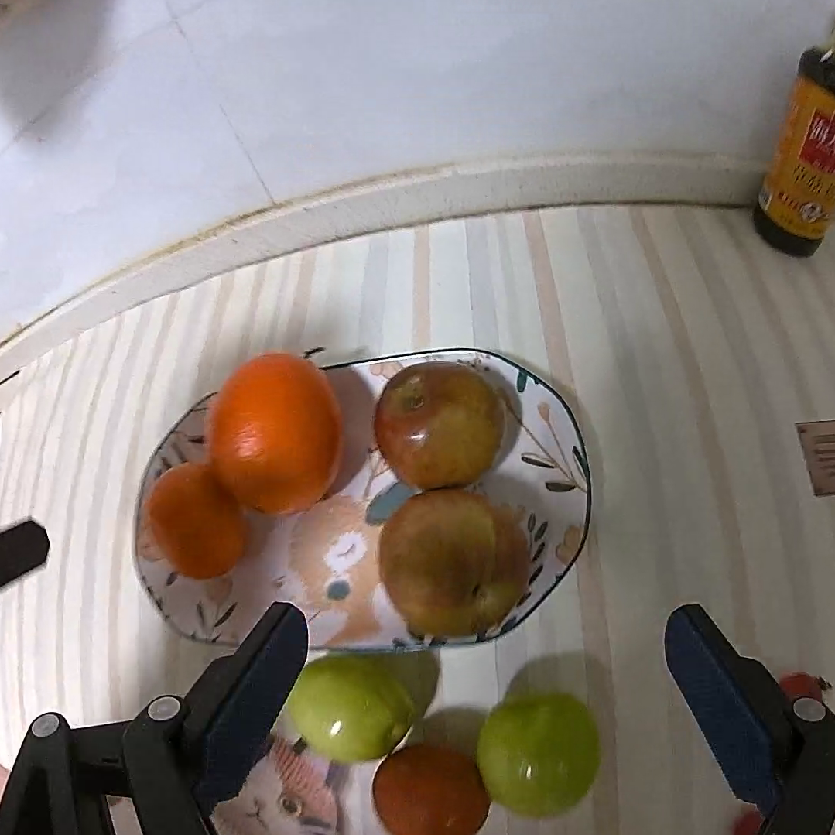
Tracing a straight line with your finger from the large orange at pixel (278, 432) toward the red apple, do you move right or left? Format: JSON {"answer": "right"}
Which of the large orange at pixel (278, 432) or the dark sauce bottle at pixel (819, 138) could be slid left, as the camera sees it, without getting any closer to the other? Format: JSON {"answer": "the large orange"}
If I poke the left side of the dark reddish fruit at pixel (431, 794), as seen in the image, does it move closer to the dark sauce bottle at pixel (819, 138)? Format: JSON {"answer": "yes"}
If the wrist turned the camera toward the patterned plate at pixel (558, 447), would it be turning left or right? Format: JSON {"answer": "right"}
